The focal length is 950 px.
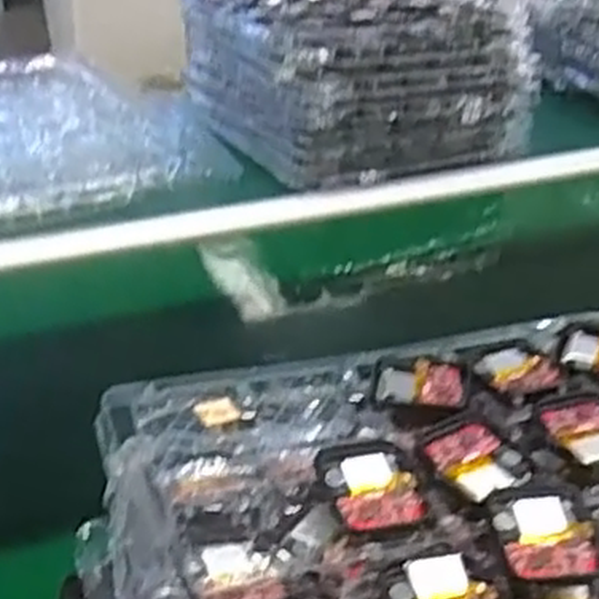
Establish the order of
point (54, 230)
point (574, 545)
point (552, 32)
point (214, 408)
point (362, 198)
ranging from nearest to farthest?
point (574, 545) < point (214, 408) < point (54, 230) < point (362, 198) < point (552, 32)

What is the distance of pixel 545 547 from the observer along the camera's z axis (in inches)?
12.77

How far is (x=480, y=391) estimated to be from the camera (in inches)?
16.02

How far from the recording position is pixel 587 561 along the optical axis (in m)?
0.32

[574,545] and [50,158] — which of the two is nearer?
[574,545]

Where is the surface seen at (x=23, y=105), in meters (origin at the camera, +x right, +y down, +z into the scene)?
(-0.264, -0.183, 0.942)

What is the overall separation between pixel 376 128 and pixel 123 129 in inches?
9.12

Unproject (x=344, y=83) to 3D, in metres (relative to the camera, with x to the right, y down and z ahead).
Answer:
(0.041, -0.190, 0.860)

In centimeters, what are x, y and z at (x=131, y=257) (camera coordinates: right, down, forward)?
(-14.3, -3.5, 82.5)

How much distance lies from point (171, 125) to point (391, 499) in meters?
0.63

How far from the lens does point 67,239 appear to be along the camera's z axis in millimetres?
823

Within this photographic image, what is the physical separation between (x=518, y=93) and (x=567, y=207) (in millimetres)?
220

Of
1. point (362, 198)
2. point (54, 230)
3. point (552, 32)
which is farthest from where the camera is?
point (552, 32)

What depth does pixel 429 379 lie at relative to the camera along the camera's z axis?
413 millimetres

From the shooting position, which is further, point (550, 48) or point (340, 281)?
point (550, 48)

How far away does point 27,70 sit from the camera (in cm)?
104.9

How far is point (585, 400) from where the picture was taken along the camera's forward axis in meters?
0.40

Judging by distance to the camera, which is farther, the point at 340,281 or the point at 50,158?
the point at 340,281

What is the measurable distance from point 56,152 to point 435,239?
38.6 cm

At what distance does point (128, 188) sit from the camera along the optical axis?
2.797ft

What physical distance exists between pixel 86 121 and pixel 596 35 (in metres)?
0.58

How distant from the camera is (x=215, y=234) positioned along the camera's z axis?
0.86 metres

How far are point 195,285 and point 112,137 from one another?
150 mm
